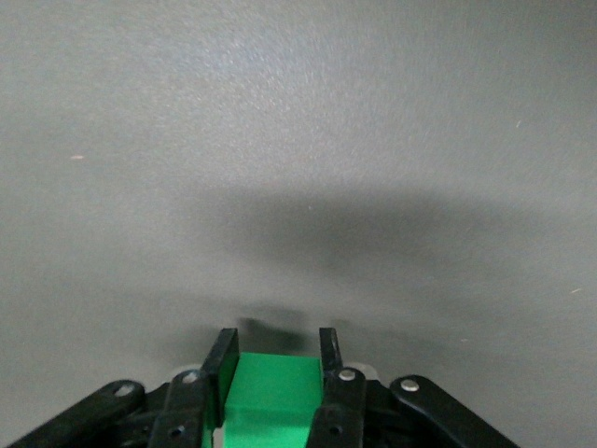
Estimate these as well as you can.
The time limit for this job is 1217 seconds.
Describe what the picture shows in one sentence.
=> A black two-fingered gripper has a green block between its fingers, above a plain grey surface with a few tiny specks on it.
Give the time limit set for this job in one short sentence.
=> The time limit is 1217 seconds.
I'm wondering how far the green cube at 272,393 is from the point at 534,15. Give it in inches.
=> It's about 6.8 inches.
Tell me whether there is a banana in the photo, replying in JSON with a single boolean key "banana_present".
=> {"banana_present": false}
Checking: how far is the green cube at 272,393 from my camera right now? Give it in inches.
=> It's roughly 5.1 inches from the lens.
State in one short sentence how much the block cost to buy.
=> I can't tell the block's price from a photo.
